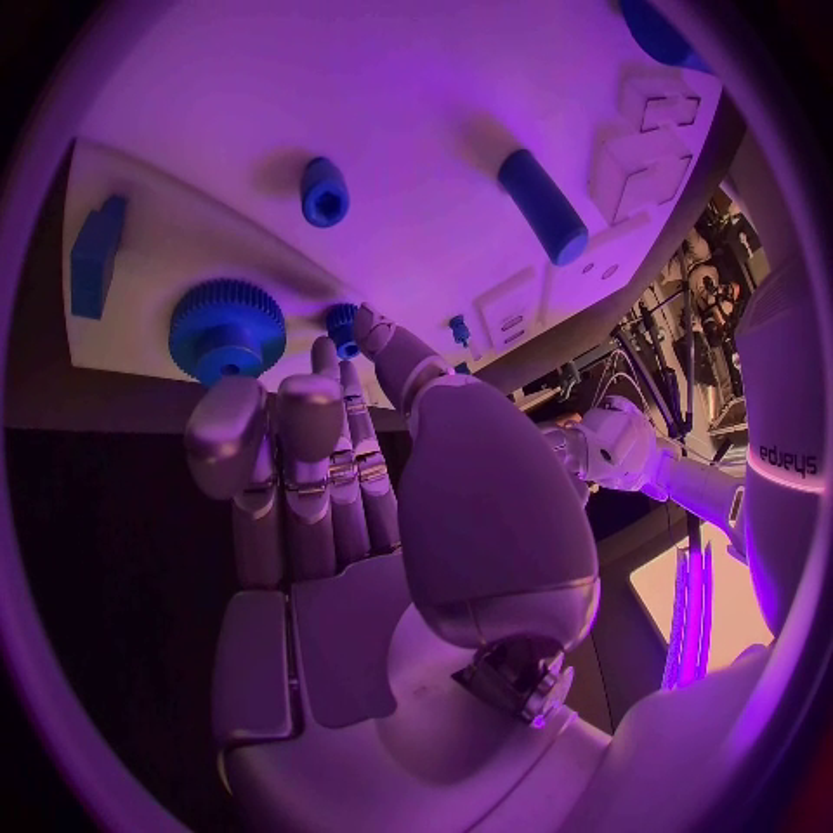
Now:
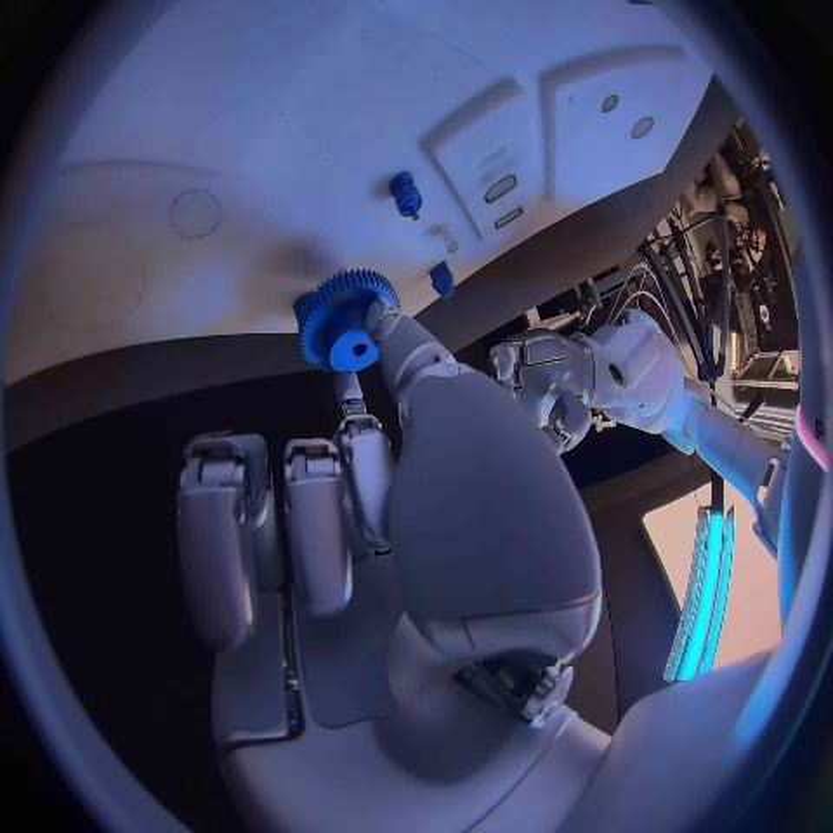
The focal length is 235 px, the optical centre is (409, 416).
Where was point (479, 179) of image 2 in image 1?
[501, 320]
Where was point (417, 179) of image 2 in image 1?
[465, 318]
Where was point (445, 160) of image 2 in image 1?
[485, 312]
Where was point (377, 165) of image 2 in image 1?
[448, 312]
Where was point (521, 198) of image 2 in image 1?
[524, 325]
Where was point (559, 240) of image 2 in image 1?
[545, 341]
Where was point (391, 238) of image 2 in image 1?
[438, 350]
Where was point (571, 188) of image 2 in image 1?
[557, 312]
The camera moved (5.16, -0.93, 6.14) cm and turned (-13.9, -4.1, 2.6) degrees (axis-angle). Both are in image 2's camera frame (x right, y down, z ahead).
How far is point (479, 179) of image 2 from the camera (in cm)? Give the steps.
In image 1: (501, 320)
Lens distortion: too large to triangulate
Estimated depth ~ 10.4 cm
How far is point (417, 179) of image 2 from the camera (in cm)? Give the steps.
In image 1: (465, 318)
Lens distortion: too large to triangulate
Estimated depth ~ 10.1 cm
